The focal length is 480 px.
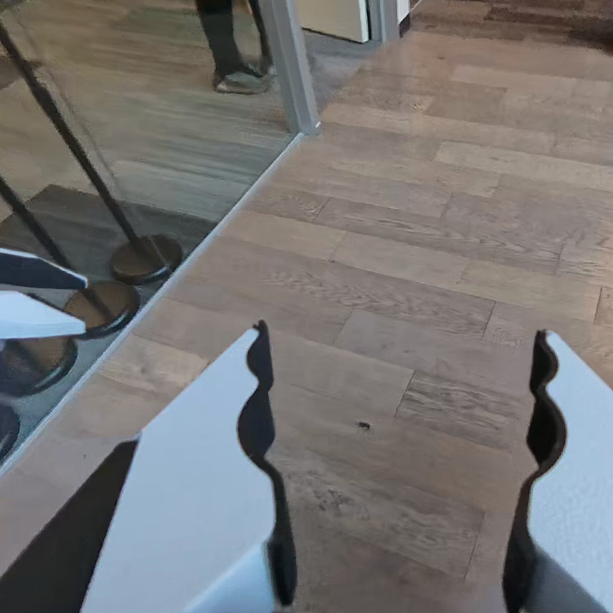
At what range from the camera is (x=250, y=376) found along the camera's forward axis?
111mm

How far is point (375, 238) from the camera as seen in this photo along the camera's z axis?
179.5 cm

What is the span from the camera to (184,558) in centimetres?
6.9

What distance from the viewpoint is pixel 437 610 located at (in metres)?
0.927

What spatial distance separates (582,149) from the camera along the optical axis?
1.915 meters

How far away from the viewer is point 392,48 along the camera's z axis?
2809 mm

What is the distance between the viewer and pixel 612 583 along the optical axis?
0.176ft

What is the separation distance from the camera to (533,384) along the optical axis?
0.369 ft

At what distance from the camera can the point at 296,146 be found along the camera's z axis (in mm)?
2312
